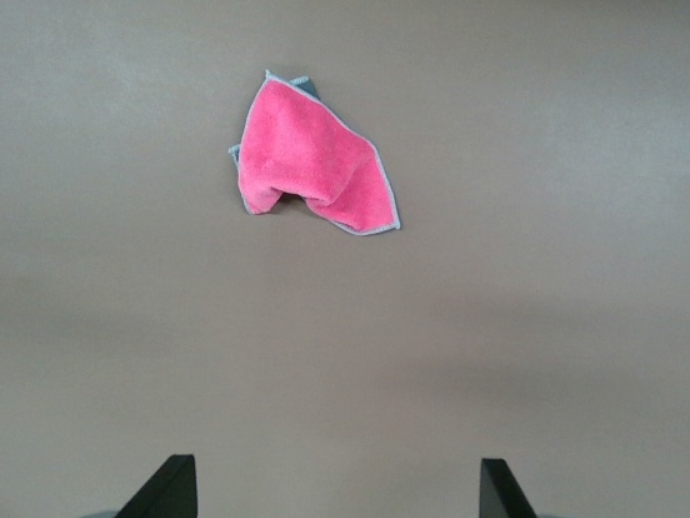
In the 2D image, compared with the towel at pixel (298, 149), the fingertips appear lower.
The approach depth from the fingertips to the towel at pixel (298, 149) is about 34.8 cm.
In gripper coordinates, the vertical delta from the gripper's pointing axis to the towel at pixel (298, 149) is 16.5 cm up.
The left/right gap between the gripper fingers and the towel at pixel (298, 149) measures 6.3 cm left.
